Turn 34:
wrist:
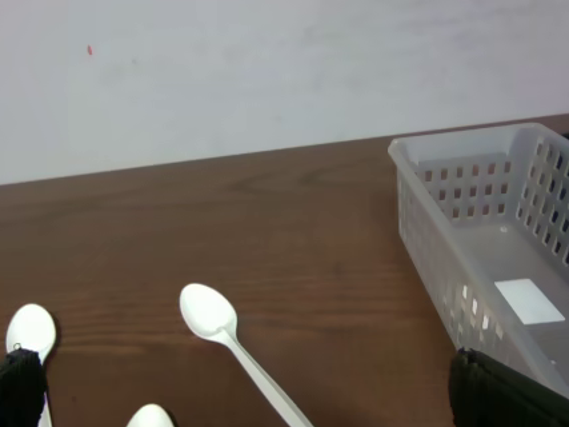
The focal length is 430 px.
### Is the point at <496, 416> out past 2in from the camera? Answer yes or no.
yes

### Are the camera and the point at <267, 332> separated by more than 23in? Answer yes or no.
no

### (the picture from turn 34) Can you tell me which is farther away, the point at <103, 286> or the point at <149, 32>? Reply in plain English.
I think the point at <149, 32>.

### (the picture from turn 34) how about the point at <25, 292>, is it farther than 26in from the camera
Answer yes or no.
no

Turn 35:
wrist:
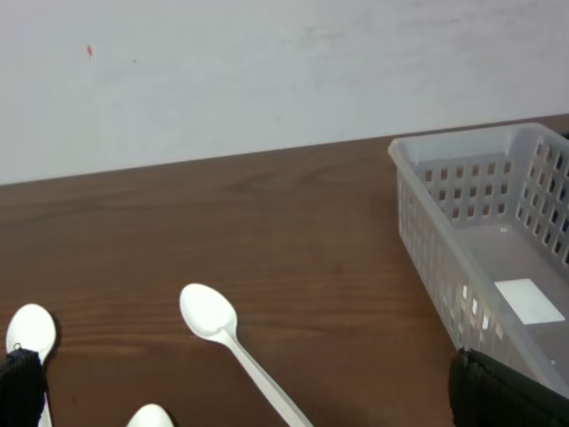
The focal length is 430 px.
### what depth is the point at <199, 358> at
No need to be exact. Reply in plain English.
Looks like 12in.

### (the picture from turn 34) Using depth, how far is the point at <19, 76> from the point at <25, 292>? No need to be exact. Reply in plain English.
About 12in, straight-line.

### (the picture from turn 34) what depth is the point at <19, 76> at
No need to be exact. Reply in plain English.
Depth: 20in.

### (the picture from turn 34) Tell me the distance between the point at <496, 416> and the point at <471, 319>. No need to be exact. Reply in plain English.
Roughly 7in in a straight line.

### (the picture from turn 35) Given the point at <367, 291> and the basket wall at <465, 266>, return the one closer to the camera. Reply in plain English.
The nearer one is the basket wall at <465, 266>.

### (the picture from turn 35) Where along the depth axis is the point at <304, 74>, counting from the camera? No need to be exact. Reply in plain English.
21in or so.

